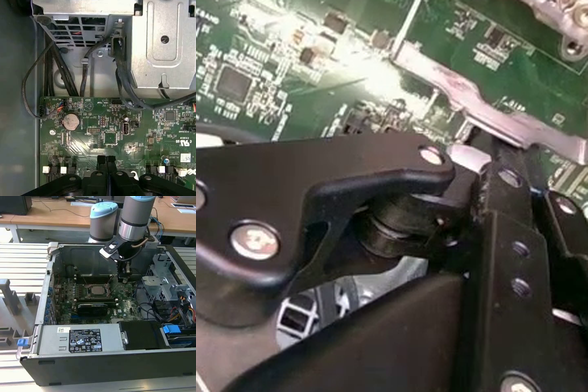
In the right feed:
depth to the surface at (527, 113): 7.6 in
est. distance the surface at (431, 246) to the surface at (302, 164): 1.4 in
measured distance the surface at (561, 5) to the surface at (527, 113): 1.6 in
the surface at (341, 12) ↔ the surface at (423, 78) distance: 1.4 in
closest between the surface at (302, 164) and the surface at (431, 246): the surface at (302, 164)
